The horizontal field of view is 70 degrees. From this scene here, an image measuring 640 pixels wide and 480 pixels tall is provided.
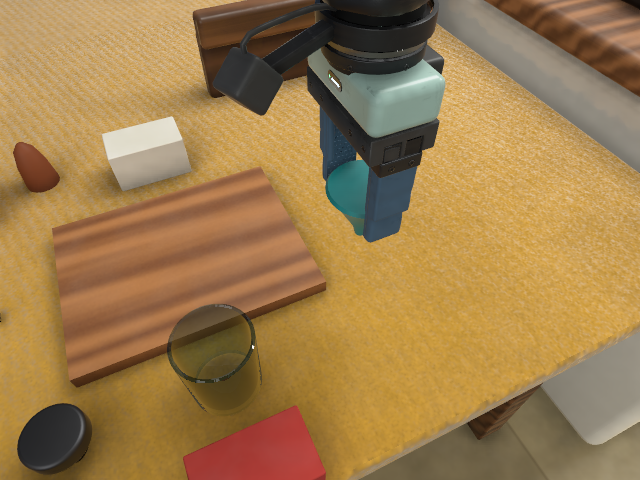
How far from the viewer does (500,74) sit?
0.838 m

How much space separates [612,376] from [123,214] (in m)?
0.957

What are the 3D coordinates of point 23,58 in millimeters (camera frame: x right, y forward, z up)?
(-573, 878, 351)

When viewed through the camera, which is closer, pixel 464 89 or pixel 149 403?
pixel 149 403

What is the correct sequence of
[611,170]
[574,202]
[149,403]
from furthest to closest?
[611,170] > [574,202] > [149,403]

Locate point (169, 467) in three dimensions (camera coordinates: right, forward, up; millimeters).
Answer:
(-137, 414, -207)

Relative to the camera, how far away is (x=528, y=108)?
0.769m

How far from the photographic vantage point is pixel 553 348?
0.488 metres

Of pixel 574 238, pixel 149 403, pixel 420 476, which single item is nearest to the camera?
pixel 149 403

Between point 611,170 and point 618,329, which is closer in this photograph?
point 618,329

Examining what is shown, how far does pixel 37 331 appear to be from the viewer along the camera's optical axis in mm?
502

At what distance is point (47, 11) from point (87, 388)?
931 millimetres

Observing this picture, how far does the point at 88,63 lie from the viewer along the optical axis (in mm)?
866

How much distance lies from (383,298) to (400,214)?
0.207 meters

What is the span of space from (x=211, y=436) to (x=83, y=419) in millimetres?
113

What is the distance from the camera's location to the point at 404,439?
0.430m

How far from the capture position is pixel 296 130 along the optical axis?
732 mm

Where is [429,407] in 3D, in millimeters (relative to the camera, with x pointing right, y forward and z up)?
(108, 448, -165)

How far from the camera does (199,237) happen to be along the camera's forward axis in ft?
1.854

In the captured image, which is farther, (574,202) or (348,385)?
(574,202)

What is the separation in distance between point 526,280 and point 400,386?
21.1cm

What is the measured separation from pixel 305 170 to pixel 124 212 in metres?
0.255

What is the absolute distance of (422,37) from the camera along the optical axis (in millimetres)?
246
